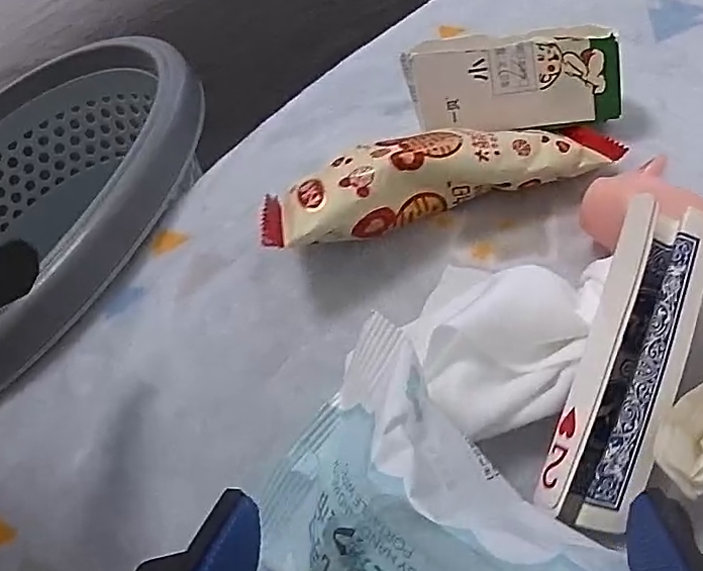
Is point (635, 102) in excess of 600 mm from the lens? Return JSON.
Answer: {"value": false}
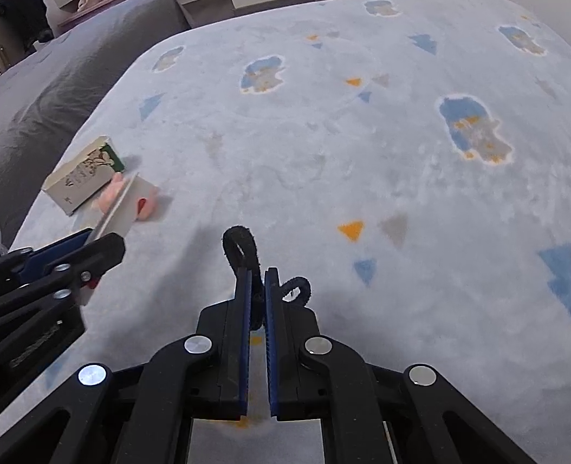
Is point (319, 295) in excess of 400 mm from the lens? Return JSON.
Answer: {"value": false}
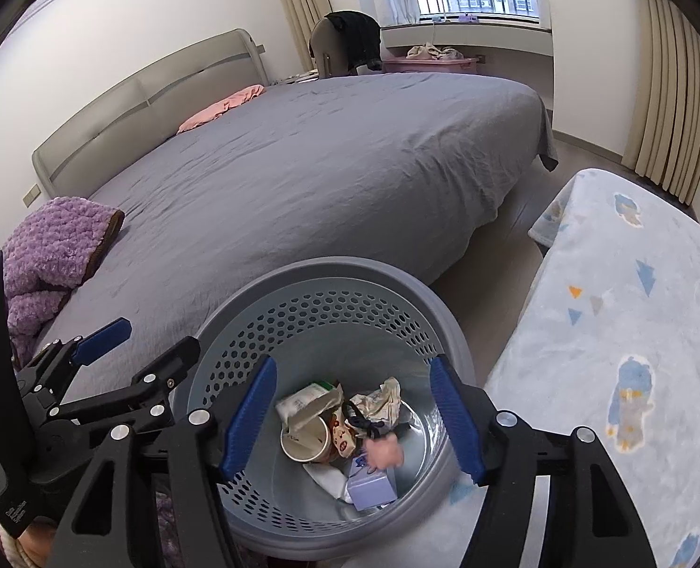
Is point (232, 257) in excess of 140 mm from the lens? Return JSON.
Answer: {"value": true}
